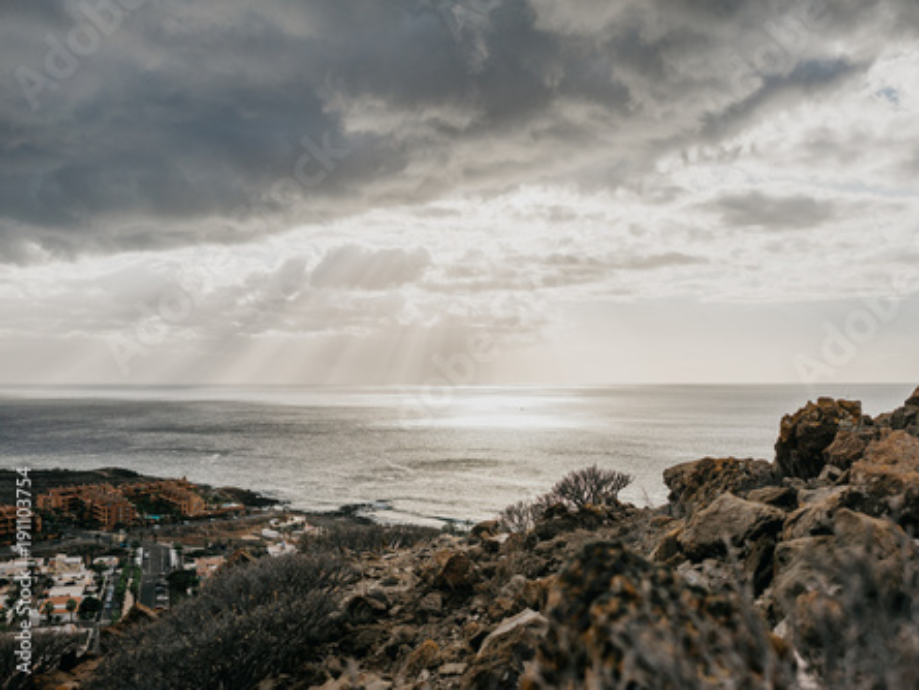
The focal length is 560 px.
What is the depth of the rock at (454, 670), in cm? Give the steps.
Edge pixels: (437, 669), (467, 667)
Actual size ≈ 26.1 cm
Size in the image = √((467 - 437)² + (669 - 667)²) = 30 px
Depth = focal length · actual size / size in the image = 560 · 26.1 / 30 = 487.2 cm
